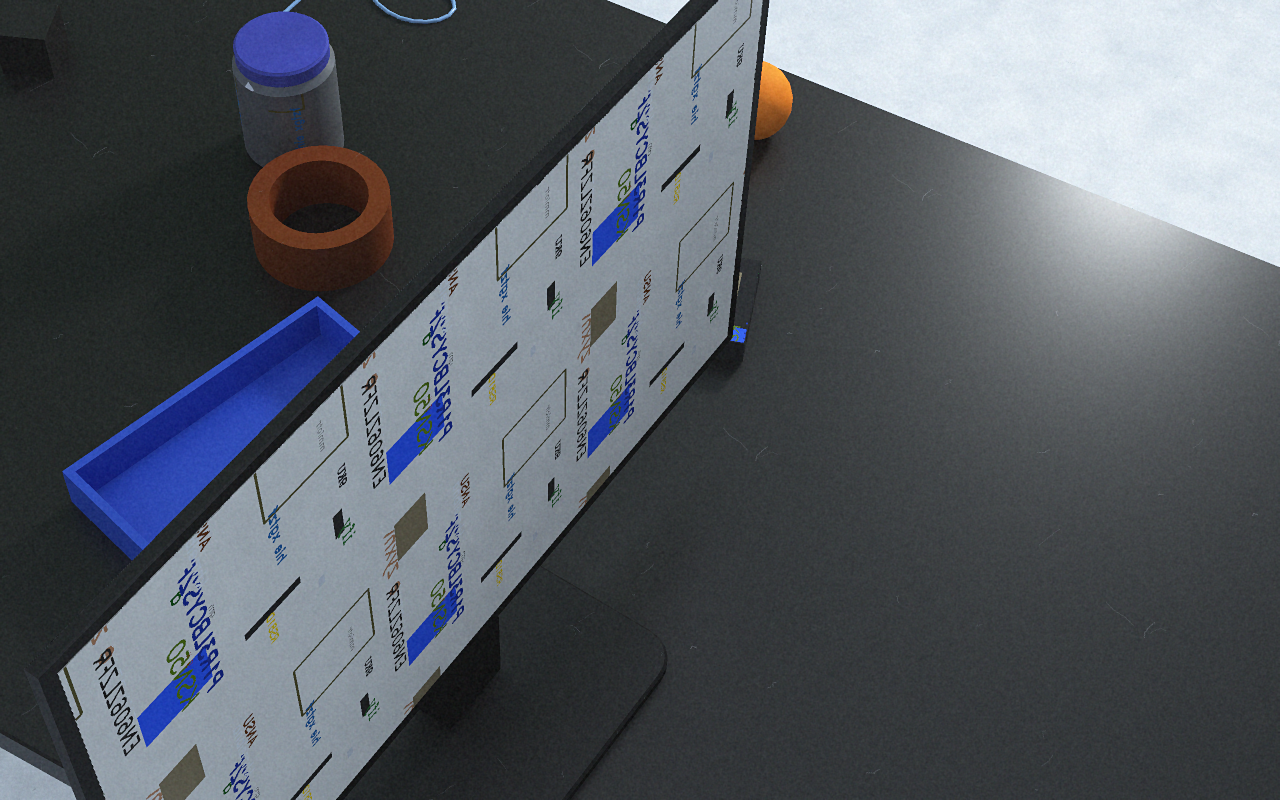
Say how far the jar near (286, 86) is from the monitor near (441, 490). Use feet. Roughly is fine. approximately 2 ft
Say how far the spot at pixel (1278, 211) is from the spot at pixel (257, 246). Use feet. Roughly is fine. approximately 6 ft
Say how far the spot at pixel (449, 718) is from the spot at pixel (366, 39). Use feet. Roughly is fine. approximately 2 ft
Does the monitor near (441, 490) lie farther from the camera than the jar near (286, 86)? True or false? false
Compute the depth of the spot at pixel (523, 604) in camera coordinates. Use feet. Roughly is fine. approximately 5 ft
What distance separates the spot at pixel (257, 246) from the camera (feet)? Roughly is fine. approximately 5 ft
